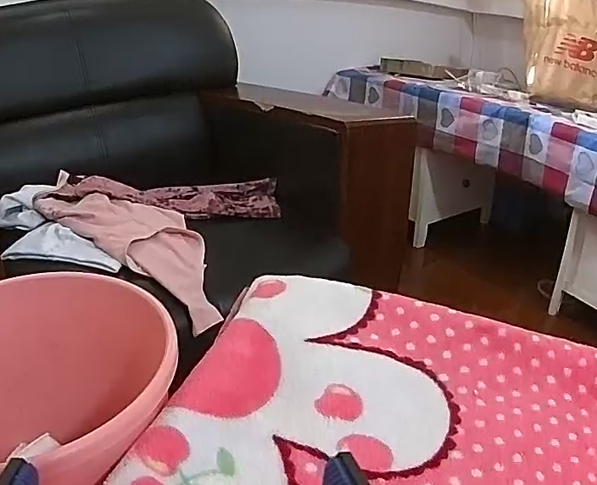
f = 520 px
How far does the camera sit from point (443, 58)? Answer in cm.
I'd say 215.8 centimeters.

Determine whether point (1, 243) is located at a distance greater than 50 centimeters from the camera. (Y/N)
Y

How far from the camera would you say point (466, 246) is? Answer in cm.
It's roughly 179.9 centimeters from the lens.

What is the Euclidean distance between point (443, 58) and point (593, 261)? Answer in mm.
Estimated: 1223 millimeters.

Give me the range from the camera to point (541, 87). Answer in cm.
Its depth is about 155.0 centimeters.

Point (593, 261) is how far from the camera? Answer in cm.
127.7 centimeters or so.

